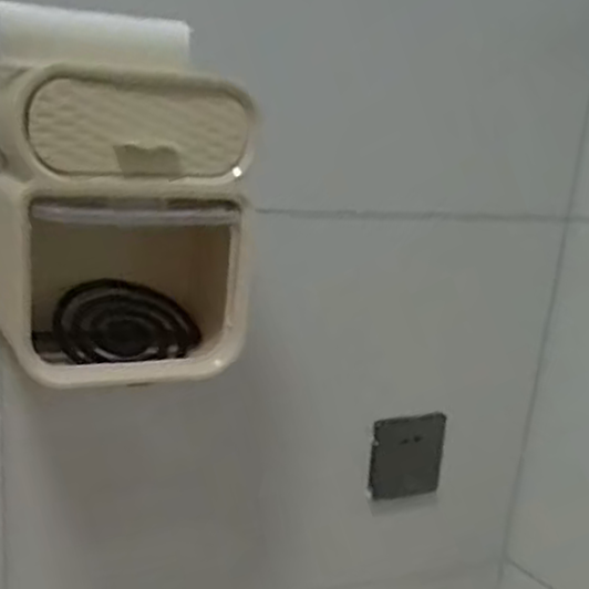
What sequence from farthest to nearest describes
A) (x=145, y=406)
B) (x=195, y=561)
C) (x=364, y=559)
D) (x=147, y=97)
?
1. (x=364, y=559)
2. (x=195, y=561)
3. (x=145, y=406)
4. (x=147, y=97)

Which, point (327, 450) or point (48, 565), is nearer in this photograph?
point (48, 565)

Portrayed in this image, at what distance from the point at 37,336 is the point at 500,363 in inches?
19.35

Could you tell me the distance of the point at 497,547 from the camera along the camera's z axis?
100.9 centimetres

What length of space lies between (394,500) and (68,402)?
39.1 centimetres

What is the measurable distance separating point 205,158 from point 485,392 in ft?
1.505

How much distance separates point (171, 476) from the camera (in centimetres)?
80.4

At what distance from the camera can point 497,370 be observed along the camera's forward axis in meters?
0.928

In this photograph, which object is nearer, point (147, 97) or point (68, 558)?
point (147, 97)

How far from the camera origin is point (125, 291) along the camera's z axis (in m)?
0.710

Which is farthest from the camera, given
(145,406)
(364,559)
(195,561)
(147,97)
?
(364,559)

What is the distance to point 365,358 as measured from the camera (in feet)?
2.826

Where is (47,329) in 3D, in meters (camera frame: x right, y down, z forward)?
(-0.201, 0.029, 0.684)

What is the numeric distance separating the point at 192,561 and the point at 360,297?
0.312m

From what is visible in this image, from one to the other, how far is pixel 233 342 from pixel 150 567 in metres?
0.297

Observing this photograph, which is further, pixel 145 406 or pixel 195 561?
pixel 195 561

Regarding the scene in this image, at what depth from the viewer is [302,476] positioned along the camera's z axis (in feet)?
2.862

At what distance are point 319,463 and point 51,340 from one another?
323mm

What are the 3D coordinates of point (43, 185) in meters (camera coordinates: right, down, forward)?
(-0.166, -0.071, 0.569)

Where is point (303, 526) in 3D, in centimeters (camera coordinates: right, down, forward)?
(1.0, 24.5, 88.6)

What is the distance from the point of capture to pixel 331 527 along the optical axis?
0.901 m

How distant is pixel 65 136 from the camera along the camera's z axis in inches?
22.40

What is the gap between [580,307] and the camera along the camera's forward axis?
886 millimetres
